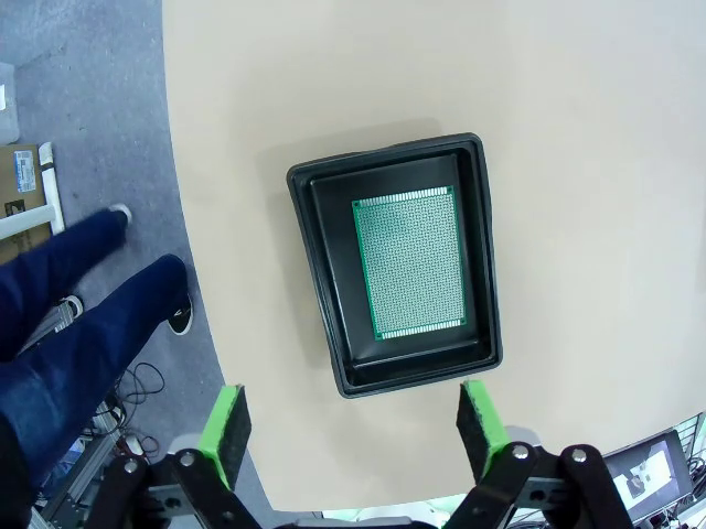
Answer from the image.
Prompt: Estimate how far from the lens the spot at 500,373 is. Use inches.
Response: The depth of the spot at 500,373 is 13.8 inches.

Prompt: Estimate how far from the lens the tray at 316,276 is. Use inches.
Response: The depth of the tray at 316,276 is 11.1 inches.

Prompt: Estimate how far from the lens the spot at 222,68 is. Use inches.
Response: The depth of the spot at 222,68 is 10.4 inches.

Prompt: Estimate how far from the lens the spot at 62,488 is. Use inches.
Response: The depth of the spot at 62,488 is 35.7 inches.

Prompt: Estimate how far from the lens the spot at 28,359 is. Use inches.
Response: The depth of the spot at 28,359 is 20.6 inches.

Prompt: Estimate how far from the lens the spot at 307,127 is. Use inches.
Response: The depth of the spot at 307,127 is 11.1 inches.

